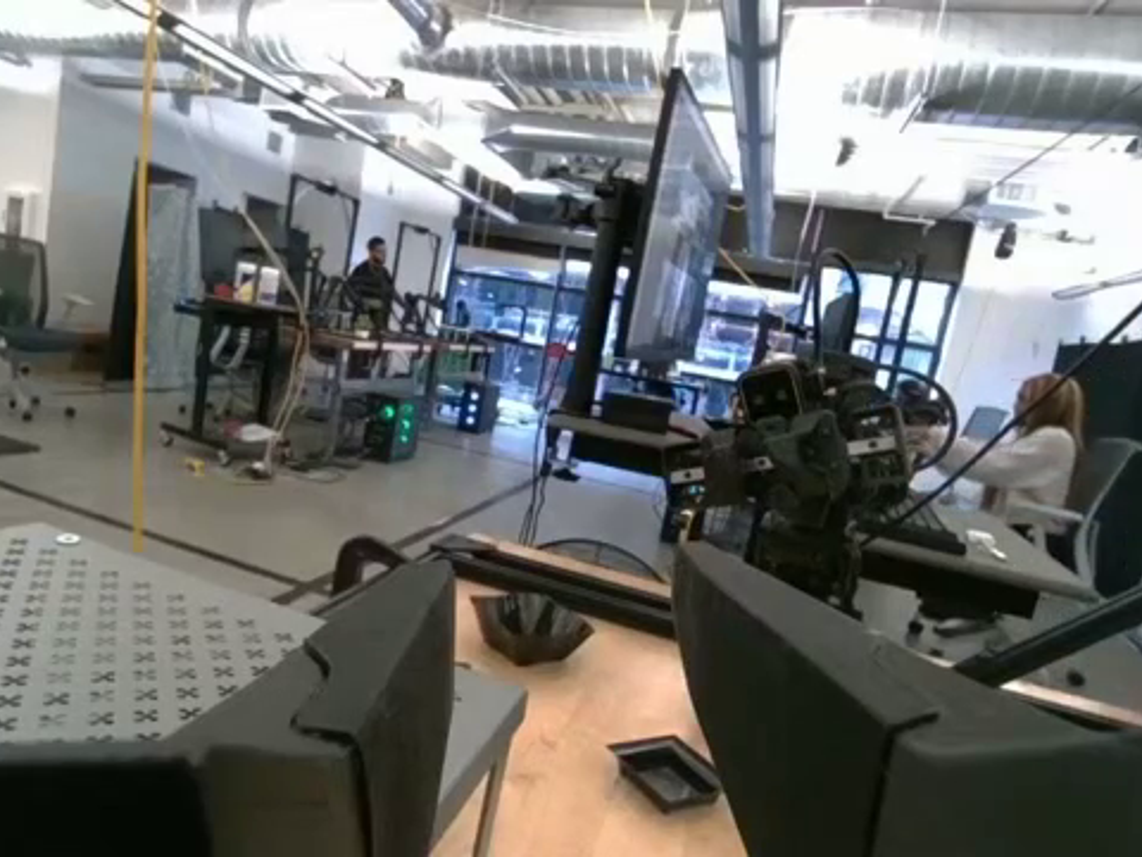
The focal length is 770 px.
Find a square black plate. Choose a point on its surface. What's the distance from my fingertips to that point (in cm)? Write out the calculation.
Where the fingertips would meet: at (558, 571), depth: about 11.0 cm
Square black plate: at (662, 765), depth: about 50.8 cm
Forward = object depth - fingertip depth = 50.8 - 11.0 = 39.8 cm
Right of the fingertips: about 10.6 cm
Down from the fingertips: about 19.9 cm
Distance = sqrt(forward^2 + right^2 + down^2) = sqrt(39.8^2 + 10.6^2 + 19.9^2) = 45.7 cm
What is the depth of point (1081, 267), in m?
4.928
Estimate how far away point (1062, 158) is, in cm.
484.9
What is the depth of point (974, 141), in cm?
490.0
